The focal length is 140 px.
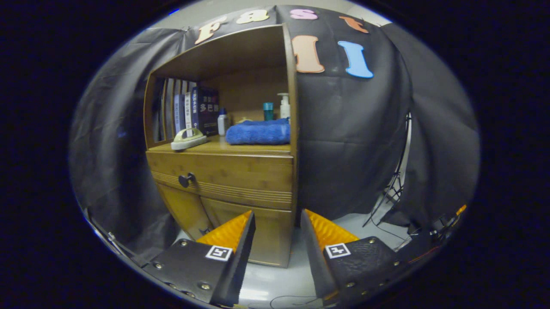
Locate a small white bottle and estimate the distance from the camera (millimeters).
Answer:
[222,122], 559 millimeters

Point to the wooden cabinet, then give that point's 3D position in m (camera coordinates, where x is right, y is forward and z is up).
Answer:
[223,201], at (-0.152, 0.359, -0.134)

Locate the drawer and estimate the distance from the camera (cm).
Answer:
(227, 174), 31.6 cm

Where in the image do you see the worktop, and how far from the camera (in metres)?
(258, 149), 0.311 metres

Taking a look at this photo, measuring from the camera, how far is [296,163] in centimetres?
29.7

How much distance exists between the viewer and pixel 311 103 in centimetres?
61.2

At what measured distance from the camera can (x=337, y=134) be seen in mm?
660

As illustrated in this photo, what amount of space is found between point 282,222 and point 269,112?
1.488 feet

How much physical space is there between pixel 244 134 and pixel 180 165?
222 millimetres

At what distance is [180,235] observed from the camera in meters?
0.687

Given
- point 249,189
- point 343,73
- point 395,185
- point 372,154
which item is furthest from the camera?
point 395,185

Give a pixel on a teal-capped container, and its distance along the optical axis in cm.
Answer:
(268,111), 52.6 cm

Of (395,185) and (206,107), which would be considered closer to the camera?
(206,107)

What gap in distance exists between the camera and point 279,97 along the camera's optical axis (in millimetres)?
581

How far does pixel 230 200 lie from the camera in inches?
13.70

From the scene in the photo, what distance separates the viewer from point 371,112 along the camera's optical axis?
1.892 feet

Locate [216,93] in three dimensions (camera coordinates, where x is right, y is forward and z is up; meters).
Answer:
(-0.308, 0.583, 0.384)

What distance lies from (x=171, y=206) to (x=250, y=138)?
52.5 cm

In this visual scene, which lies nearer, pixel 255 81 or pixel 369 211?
pixel 255 81

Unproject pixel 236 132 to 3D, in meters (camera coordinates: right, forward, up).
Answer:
(-0.105, 0.341, 0.080)

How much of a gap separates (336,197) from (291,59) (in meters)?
0.885

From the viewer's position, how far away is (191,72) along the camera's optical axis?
16.93 inches

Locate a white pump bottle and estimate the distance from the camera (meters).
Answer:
[284, 106], 0.511 meters
